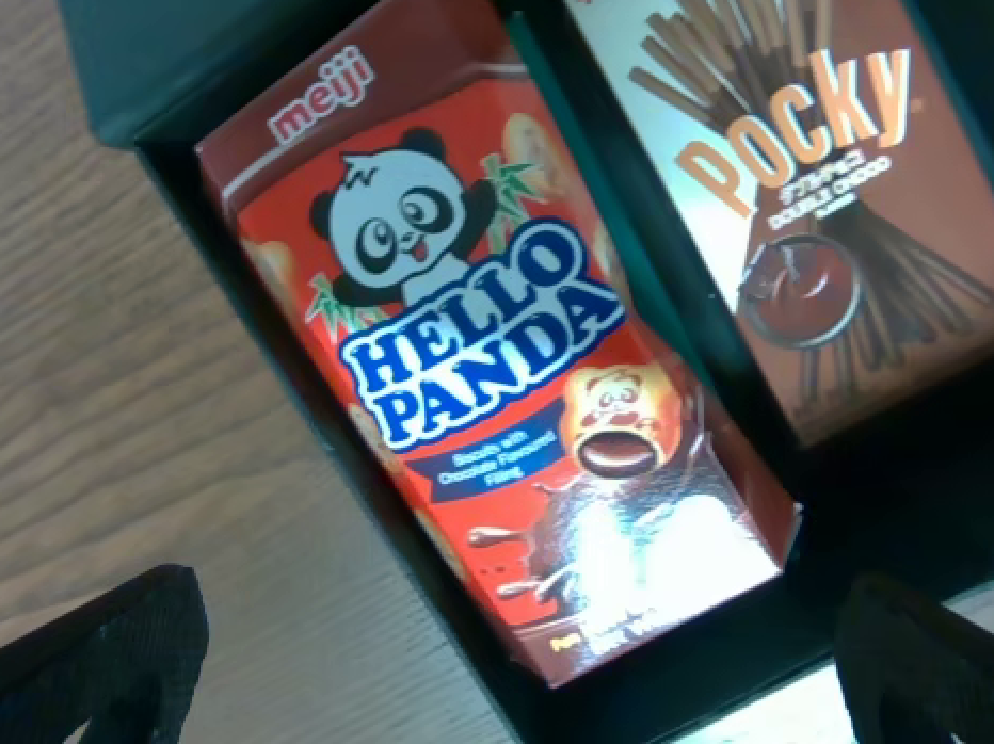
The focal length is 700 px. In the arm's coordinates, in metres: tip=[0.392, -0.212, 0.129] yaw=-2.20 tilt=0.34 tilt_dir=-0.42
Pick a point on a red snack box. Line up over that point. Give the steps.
Red snack box: pixel (606, 512)
Where the gripper would land: (528, 491)
Offset right in the picture ≈ 0.017 m
Offset up in the picture ≈ -0.004 m
Picture right, in the arm's axes = (cos(yaw), sin(yaw)) = (cos(-2.20), sin(-2.20)) = (-0.589, -0.808)
Picture up, in the arm's axes = (-sin(yaw), cos(yaw)) = (0.808, -0.589)
Move = offset right × picture right + offset up × picture up = 0.017 × (-0.589, -0.808) + (-0.004) × (0.808, -0.589) = (-0.013, -0.011) m
New position = tip + move = (0.392, -0.212) + (-0.013, -0.011) = (0.379, -0.223) m
Length of the move = √((-0.013)² + (-0.011)²) = 0.017 m
Already lined up (within 0.02 m)? 0.017 < 0.02, so yes
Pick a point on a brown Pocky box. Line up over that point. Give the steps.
Brown Pocky box: pixel (773, 75)
Where the gripper would land: (528, 491)
Offset right in the picture ≈ 0.061 m
Offset up in the picture ≈ 0.099 m
Picture right, in the arm's axes = (cos(yaw), sin(yaw)) = (cos(-2.20), sin(-2.20)) = (-0.589, -0.808)
Picture up, in the arm's axes = (-sin(yaw), cos(yaw)) = (0.808, -0.589)
Move = offset right × picture right + offset up × picture up = 0.061 × (-0.589, -0.808) + 0.099 × (0.808, -0.589) = (0.044, -0.108) m
New position = tip + move = (0.392, -0.212) + (0.044, -0.108) = (0.436, -0.320) m
Length of the move = √(0.044² + (-0.108)²) = 0.117 m
Already lined up (within 0.02 m)? 0.117 ≥ 0.02, so no
